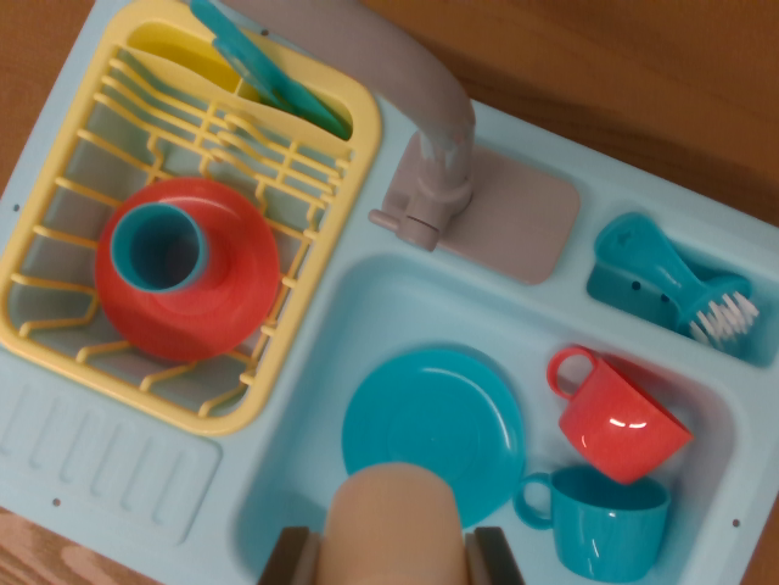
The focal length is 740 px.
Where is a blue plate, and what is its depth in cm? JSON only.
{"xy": [436, 411], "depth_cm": 40.3}
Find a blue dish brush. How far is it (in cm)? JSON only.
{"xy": [718, 313], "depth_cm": 35.7}
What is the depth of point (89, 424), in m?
0.359
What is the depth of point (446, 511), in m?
0.152
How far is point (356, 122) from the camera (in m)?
0.348
